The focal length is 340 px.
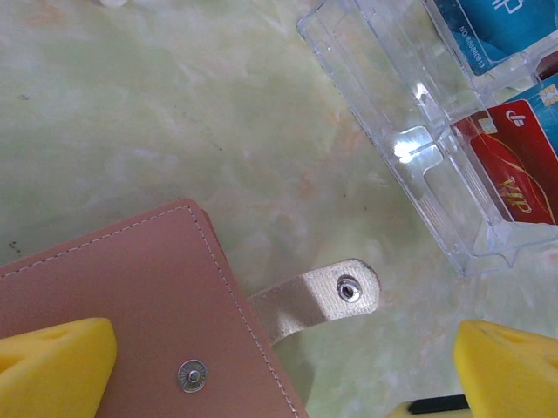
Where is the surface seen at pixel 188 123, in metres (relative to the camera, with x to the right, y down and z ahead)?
(-0.037, -0.036, 0.142)

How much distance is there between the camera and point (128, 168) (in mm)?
123

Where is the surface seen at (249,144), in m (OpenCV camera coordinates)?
(-0.013, -0.030, 0.157)

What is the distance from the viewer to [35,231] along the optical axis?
0.10 m

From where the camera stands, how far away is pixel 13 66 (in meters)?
0.11

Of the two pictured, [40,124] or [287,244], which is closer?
[40,124]

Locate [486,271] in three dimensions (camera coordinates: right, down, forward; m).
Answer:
(0.160, 0.048, 0.261)

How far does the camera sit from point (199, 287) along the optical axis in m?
0.11

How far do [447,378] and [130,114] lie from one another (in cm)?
22.2

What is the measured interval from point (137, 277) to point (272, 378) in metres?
0.06

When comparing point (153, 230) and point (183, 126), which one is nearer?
point (153, 230)

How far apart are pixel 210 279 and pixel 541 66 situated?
0.734 feet

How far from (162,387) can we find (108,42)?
0.12m

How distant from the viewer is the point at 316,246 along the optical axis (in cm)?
16.7

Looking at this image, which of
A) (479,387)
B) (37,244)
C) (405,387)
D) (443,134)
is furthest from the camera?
(443,134)

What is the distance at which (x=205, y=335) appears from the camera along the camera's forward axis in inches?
4.29

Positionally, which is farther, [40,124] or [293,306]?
[293,306]

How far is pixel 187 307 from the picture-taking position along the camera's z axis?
0.11 m

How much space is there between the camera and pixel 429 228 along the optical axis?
228 millimetres

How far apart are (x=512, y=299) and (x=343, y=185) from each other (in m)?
0.20

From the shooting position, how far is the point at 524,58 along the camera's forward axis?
7.82 inches

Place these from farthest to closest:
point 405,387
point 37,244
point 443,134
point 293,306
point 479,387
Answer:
point 443,134
point 405,387
point 293,306
point 37,244
point 479,387

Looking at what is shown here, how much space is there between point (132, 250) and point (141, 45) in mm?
85
